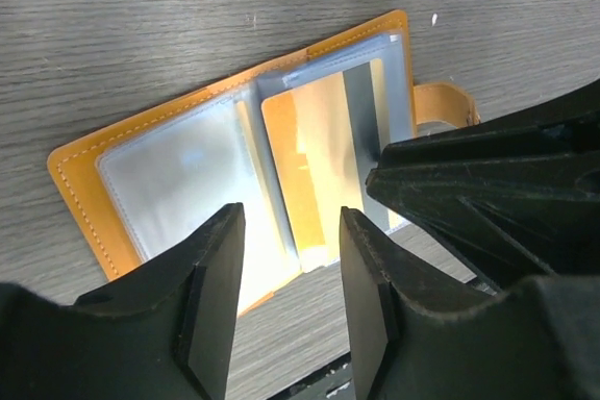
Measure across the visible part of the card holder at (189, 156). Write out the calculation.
Actual size ≈ 17.1 cm
Edges: (93, 253), (468, 96)
Apparent size = sqrt((468 - 93)^2 + (253 - 96)^2) = 407 px
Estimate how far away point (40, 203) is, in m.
0.143
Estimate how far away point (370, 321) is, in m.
0.085
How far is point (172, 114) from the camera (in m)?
0.156
